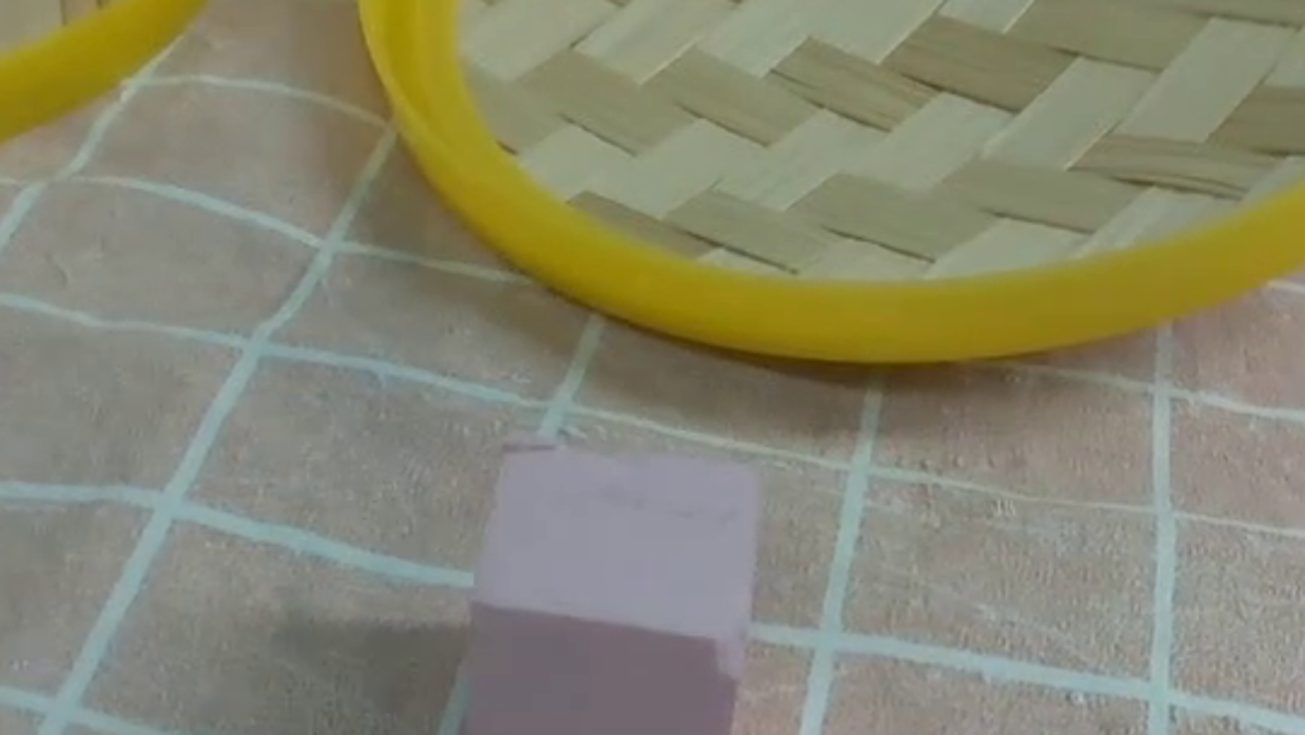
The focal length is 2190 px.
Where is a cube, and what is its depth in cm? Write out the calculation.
Location: (610, 620)
Edge pixels: (472, 613), (744, 652)
Apparent span = sqrt((744 - 472)^2 + (652 - 613)^2) = 275 px
Physical span ≈ 3.3 cm
Depth = focal length * physical span / apparent span = 2190 * 3.3 / 275 = 26.3 cm
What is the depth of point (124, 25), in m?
0.40
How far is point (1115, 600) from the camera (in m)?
0.33
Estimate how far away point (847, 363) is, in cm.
36.2
